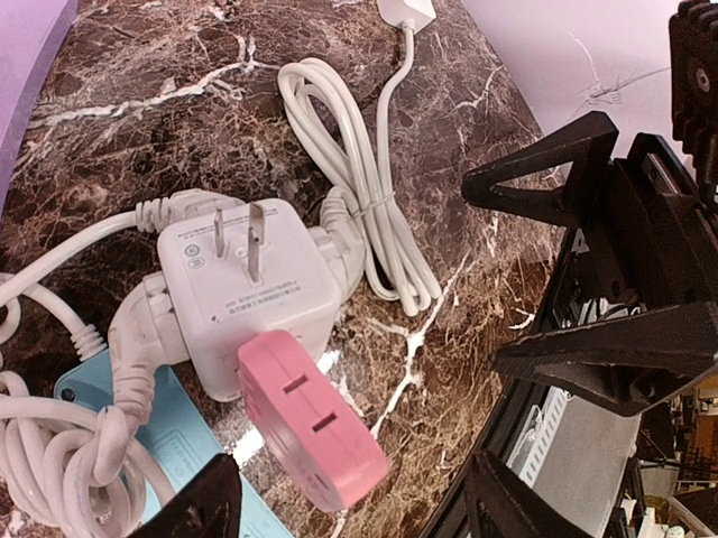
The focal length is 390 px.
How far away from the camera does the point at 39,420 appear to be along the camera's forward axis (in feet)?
0.307

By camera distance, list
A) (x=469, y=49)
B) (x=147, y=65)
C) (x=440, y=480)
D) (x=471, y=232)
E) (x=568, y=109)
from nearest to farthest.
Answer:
(x=147, y=65) → (x=440, y=480) → (x=471, y=232) → (x=469, y=49) → (x=568, y=109)

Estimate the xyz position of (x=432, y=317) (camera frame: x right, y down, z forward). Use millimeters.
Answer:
(61, 34, 276)

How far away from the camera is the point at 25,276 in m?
0.112

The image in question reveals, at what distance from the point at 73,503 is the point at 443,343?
0.253 meters

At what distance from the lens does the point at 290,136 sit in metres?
0.230

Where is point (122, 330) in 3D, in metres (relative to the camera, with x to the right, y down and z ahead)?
(-0.078, 0.021, 0.117)

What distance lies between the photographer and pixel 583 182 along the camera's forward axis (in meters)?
0.161

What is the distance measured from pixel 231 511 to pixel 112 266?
12.7cm

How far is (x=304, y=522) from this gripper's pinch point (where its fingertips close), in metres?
0.136

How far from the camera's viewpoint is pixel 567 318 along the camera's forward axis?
16.16 inches

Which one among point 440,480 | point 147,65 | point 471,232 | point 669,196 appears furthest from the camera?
point 471,232

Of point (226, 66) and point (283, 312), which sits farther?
point (226, 66)

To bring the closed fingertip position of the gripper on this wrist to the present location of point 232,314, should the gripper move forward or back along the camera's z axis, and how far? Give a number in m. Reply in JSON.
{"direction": "forward", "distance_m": 0.024}

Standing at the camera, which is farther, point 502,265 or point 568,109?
point 568,109

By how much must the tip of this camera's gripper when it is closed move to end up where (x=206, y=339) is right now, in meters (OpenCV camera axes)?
(-0.046, -0.033, 0.019)

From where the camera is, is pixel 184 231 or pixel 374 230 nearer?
pixel 184 231

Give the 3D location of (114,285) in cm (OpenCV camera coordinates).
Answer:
(-10.9, 0.7, 15.7)

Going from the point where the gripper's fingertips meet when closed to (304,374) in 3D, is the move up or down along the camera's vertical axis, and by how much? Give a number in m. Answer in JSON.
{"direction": "up", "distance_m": 0.026}

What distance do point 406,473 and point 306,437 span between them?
0.185 metres

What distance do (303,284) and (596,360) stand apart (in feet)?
0.330

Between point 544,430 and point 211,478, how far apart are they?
15.24 inches

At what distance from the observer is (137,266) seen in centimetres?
16.5

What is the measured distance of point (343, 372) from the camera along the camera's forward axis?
22.4 centimetres

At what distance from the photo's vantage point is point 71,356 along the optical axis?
139 mm

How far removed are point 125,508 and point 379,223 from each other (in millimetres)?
189

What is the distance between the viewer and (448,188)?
0.316 m
